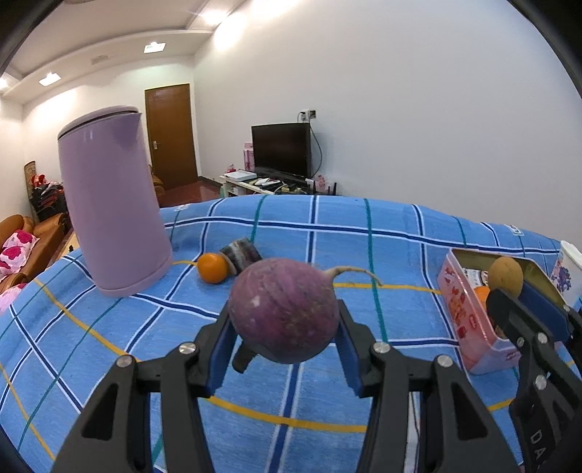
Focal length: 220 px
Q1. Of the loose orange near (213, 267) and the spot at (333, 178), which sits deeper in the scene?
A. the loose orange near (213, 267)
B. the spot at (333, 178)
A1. B

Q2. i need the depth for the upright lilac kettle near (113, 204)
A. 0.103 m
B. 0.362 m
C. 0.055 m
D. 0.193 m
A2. D

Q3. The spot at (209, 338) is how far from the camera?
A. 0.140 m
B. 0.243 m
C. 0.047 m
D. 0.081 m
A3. D

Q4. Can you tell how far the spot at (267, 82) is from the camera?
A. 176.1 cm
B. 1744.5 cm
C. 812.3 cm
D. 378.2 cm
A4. A

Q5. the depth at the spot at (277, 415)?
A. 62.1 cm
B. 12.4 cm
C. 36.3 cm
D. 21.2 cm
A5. B

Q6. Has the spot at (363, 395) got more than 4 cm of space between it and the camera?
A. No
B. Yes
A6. B

